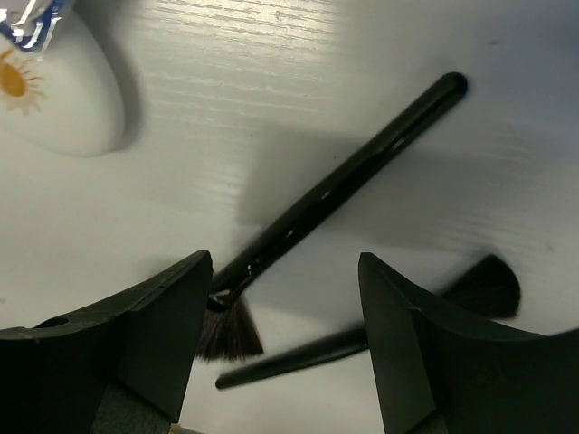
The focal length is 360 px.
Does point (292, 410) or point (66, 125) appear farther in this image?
point (292, 410)

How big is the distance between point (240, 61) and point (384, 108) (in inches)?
2.26

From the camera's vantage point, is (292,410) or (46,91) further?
(292,410)

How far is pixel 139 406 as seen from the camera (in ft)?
0.275

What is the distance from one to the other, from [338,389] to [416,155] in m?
0.142

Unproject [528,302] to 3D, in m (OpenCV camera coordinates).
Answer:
(0.104, 0.040, 0.158)

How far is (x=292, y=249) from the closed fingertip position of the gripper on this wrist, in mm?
18

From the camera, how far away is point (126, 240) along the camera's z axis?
0.182 metres

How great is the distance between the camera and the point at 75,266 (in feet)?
0.643

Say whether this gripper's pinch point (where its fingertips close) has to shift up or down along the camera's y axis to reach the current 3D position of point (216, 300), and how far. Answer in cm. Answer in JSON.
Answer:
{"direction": "down", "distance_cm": 2.5}

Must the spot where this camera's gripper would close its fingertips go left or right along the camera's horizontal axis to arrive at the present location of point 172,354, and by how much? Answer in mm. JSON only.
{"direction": "left", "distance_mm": 31}

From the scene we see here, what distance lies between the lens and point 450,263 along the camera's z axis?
0.156 meters

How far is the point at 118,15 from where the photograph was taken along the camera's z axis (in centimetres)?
13.3

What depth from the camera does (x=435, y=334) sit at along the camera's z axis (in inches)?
2.63

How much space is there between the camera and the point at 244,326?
19.3 cm

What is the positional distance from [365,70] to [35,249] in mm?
197

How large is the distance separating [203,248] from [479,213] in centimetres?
12.6

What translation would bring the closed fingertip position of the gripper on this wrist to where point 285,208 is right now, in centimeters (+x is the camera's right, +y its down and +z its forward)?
(0.0, -2.2, 0.9)

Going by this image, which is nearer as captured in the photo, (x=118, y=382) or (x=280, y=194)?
(x=118, y=382)

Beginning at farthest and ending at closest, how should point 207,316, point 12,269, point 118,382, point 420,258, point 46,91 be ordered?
point 12,269 → point 207,316 → point 420,258 → point 46,91 → point 118,382

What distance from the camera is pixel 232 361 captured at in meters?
0.208

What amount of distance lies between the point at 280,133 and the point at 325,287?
0.255 ft

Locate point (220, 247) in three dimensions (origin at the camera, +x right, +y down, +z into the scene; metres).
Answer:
(-0.038, 0.016, 0.173)

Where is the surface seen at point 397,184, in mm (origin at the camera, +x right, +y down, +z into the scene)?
(41, -12, 145)

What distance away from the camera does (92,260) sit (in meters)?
0.192

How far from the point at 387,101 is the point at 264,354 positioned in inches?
5.91

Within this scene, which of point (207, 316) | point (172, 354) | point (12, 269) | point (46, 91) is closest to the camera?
point (172, 354)
